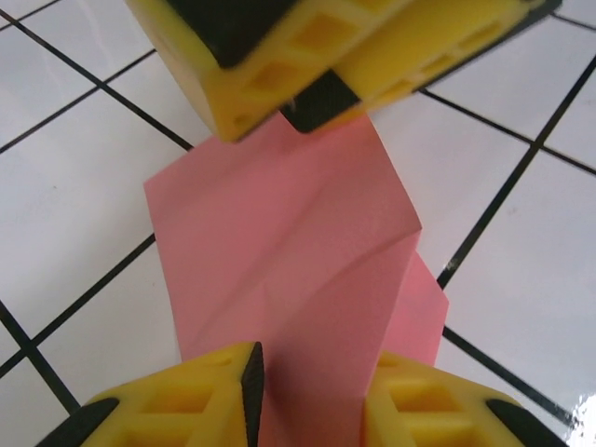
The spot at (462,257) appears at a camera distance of 140 millimetres.
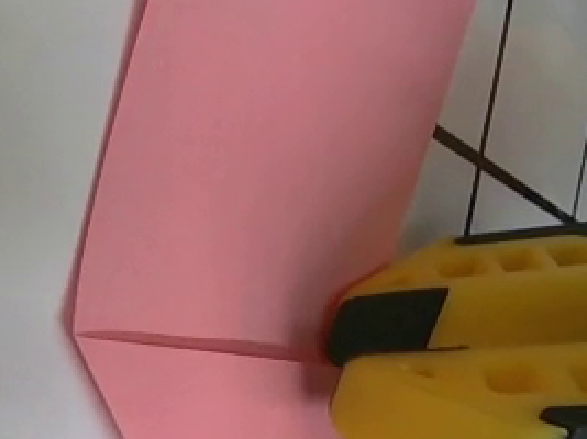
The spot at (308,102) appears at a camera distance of 166 millimetres.
